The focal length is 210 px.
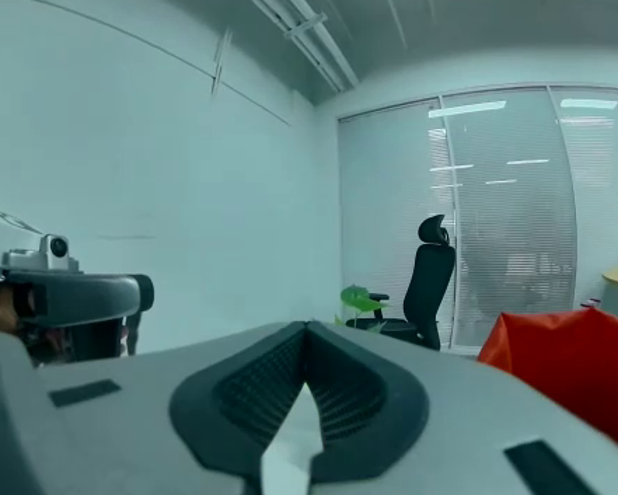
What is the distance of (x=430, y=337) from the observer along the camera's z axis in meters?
1.05

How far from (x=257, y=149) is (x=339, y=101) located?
126.6 cm

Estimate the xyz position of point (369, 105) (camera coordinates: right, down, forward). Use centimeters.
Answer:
(63.6, -146.1, 184.8)

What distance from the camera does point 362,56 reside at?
180.6 centimetres

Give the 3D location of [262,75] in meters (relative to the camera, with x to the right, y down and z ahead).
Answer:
(-0.415, -1.498, 1.461)

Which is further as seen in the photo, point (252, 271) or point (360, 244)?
point (360, 244)

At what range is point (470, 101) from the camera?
53.01 inches

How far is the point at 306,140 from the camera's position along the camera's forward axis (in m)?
2.03

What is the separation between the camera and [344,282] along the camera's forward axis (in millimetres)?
2162

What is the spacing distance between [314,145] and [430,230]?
5.190ft

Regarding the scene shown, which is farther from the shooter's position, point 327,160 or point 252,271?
point 327,160

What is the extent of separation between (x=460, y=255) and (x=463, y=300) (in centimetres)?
39.3

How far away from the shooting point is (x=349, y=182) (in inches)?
80.92

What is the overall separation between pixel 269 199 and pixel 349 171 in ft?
3.07

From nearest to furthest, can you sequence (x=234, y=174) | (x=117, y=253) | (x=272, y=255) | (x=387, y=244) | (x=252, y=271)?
(x=117, y=253), (x=234, y=174), (x=252, y=271), (x=272, y=255), (x=387, y=244)

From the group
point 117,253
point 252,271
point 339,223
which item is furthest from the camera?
point 339,223

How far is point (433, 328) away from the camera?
1.06 metres

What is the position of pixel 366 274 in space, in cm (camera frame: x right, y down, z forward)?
(56.3, 26.8, 204.1)

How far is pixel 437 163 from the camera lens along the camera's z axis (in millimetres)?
1597

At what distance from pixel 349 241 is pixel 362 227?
19.3 cm

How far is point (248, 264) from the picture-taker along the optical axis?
4.786 ft

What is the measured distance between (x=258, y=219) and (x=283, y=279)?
0.56 metres

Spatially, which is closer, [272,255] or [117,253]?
[117,253]
